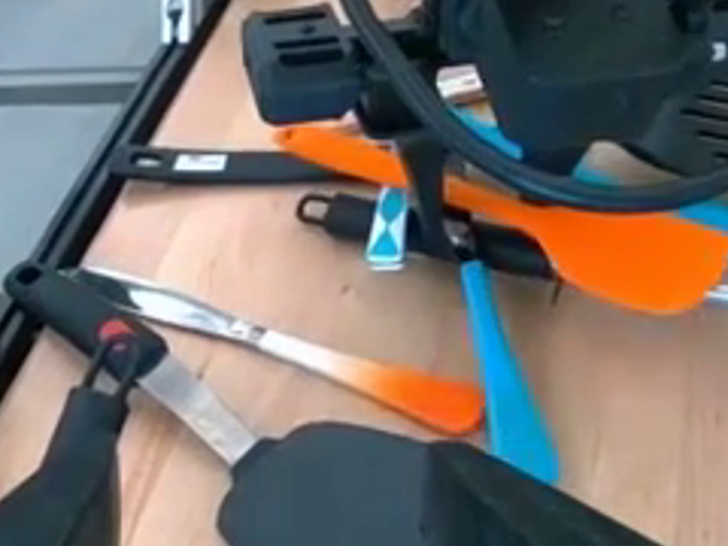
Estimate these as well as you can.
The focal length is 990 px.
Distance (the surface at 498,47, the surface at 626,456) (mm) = 157
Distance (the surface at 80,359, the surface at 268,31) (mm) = 187
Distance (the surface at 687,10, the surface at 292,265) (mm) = 218
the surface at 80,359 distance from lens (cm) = 44
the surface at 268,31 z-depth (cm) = 34
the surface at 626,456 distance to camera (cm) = 36
